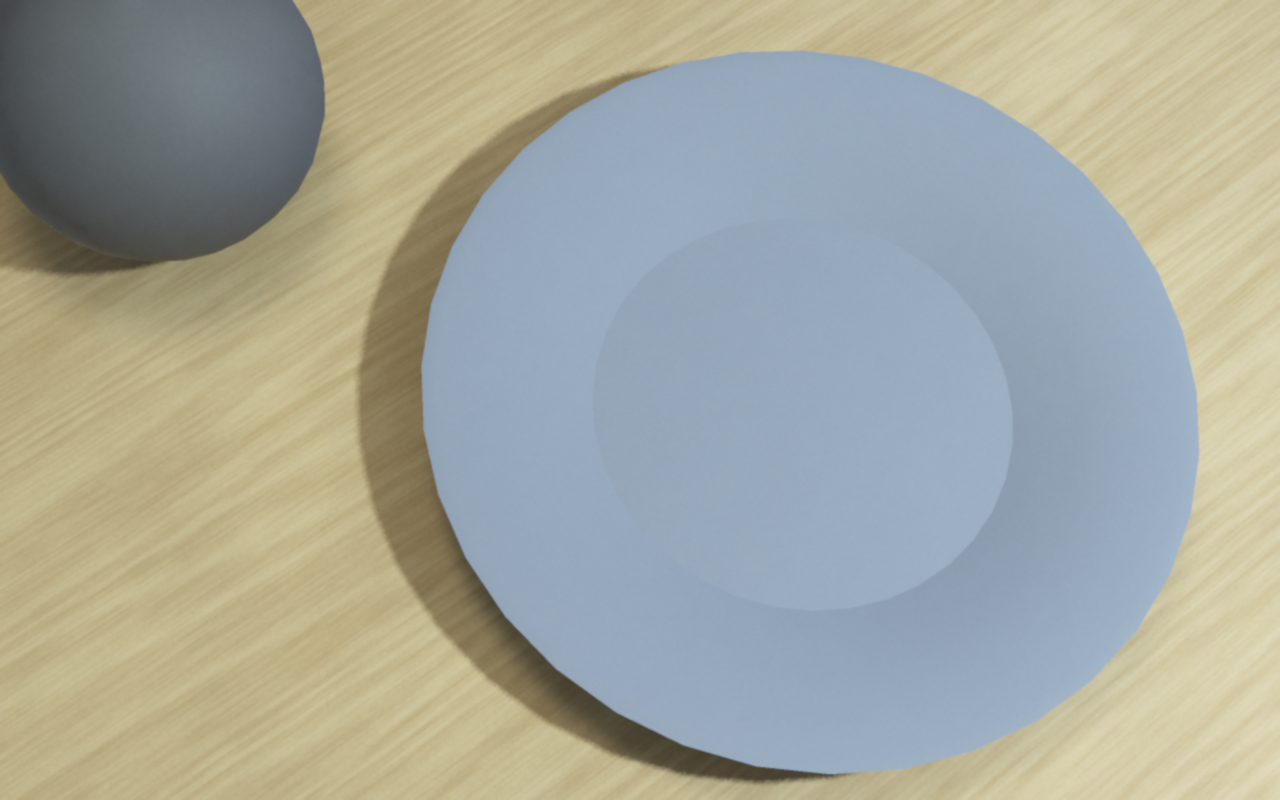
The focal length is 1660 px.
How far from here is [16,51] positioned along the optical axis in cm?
30.0

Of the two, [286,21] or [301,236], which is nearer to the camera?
[286,21]

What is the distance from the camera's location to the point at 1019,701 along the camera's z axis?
1.020 feet

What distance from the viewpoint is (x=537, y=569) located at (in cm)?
31.7

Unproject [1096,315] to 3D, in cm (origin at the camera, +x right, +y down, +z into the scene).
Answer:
(9.6, -1.8, 34.8)

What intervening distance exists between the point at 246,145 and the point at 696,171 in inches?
3.88

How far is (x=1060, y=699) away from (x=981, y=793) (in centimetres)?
2.6

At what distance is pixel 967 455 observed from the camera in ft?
1.127

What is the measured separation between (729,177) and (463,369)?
7.5cm

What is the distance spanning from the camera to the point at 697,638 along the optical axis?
318 mm

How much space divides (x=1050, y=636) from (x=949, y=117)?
0.116 metres

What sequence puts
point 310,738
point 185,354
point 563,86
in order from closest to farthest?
point 310,738, point 185,354, point 563,86

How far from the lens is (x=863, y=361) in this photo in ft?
1.149

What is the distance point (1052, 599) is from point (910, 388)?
5.4 centimetres

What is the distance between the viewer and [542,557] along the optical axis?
31.8cm

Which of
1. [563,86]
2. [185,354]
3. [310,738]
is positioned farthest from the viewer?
[563,86]

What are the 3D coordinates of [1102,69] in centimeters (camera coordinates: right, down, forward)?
(10.8, -7.8, 38.9)

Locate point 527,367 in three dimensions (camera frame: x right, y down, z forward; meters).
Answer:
(-0.023, -0.007, 0.337)

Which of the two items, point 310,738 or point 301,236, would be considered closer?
point 310,738

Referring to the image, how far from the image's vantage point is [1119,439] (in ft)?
1.108

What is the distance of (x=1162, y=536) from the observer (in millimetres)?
326

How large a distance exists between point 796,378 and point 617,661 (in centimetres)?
7.5
